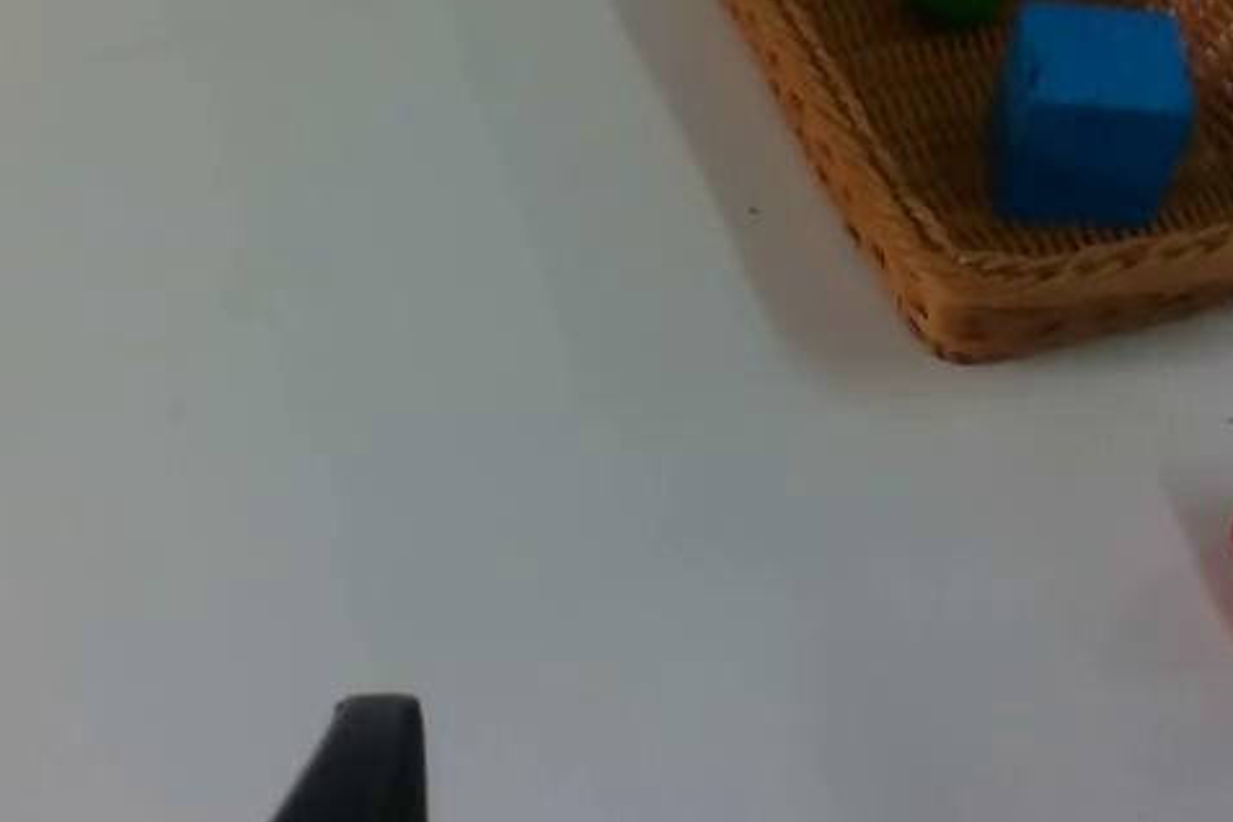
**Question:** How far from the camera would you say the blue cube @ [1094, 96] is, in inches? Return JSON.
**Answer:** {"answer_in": 19.3}

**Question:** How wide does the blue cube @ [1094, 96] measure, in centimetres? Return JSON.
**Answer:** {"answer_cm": 6.1}

